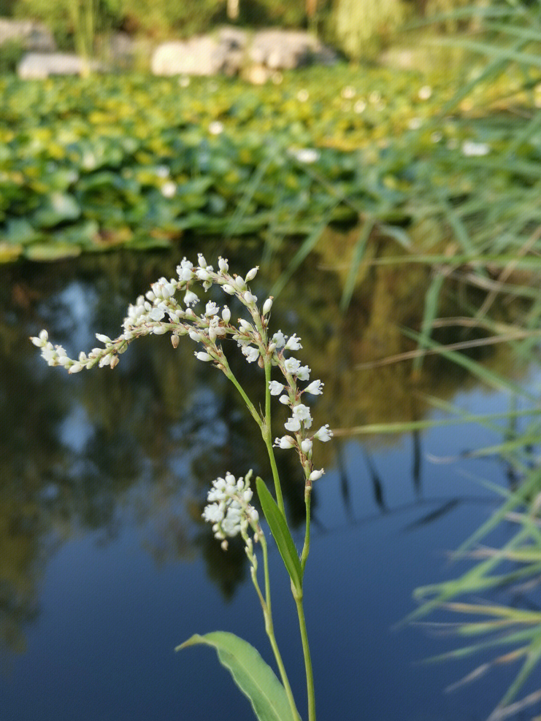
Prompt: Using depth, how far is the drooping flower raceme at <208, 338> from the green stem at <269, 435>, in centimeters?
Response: 3 centimeters

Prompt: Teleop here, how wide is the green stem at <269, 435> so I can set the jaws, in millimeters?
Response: 2 millimeters

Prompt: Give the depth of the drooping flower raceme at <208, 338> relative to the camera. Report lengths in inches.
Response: 11 inches

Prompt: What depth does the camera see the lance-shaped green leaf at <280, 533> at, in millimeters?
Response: 288 millimeters

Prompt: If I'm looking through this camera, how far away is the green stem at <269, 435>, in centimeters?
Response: 29 centimeters

